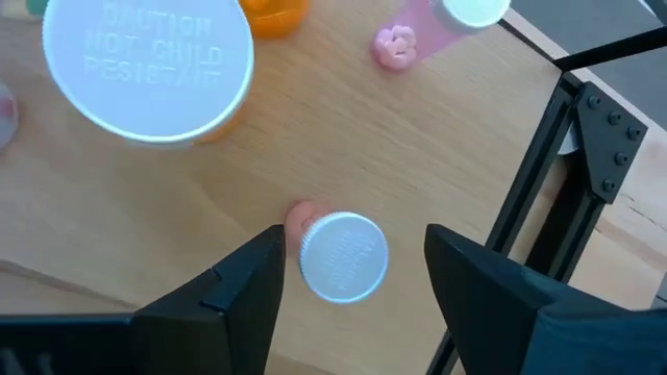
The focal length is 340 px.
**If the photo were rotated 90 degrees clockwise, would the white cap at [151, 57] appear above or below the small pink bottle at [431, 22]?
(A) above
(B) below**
A

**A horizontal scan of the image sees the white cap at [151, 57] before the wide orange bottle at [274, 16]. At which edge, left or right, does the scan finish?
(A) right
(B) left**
A

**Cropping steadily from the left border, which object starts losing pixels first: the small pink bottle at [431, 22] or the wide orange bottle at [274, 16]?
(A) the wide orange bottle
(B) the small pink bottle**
A

